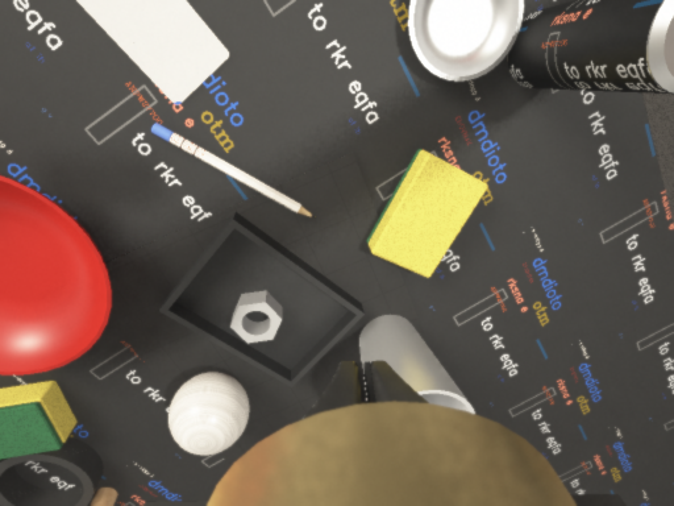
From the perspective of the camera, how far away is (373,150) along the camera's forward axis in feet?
1.026

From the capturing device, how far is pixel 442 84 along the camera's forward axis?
0.979ft

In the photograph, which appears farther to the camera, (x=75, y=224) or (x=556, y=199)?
(x=556, y=199)

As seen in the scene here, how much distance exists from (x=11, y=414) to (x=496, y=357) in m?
0.460

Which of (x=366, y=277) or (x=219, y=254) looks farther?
(x=366, y=277)

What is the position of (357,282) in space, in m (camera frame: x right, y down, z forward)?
(0.019, 0.027, 0.358)

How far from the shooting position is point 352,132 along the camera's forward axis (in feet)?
1.001

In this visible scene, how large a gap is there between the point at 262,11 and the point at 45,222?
0.226 meters

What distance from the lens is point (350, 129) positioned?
0.304 metres

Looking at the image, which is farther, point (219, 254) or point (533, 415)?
point (533, 415)

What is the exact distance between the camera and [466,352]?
1.341 ft

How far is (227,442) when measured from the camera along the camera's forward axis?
33.3 centimetres

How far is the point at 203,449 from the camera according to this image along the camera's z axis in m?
0.327

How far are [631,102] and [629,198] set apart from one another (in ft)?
0.283

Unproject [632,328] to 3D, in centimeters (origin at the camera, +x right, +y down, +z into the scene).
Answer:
(31.9, 8.2, 42.2)

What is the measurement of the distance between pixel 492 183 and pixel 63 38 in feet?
1.100

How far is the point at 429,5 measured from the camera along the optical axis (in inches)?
10.72
